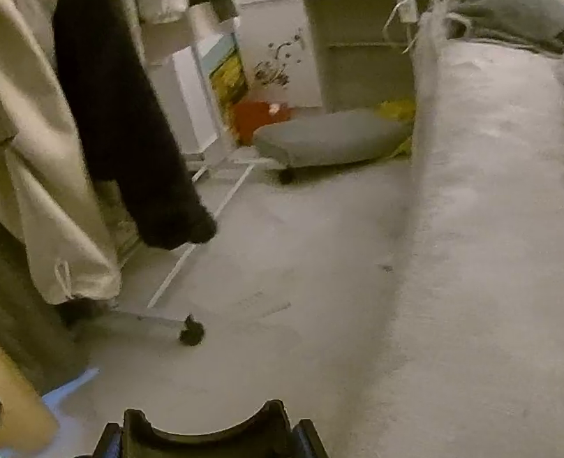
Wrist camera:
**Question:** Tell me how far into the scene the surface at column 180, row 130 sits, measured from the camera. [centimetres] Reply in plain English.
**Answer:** Looks like 134.6 cm.

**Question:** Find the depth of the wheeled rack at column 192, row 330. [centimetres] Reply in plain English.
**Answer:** About 80.0 cm from the camera.

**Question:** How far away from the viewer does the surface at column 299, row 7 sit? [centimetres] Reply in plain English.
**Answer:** That's 139.9 cm.

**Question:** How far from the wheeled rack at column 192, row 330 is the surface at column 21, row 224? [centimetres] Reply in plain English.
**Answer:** Somewhere around 40.1 cm.

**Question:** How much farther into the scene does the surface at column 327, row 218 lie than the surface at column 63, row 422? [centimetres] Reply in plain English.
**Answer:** The gap is 43.9 cm.

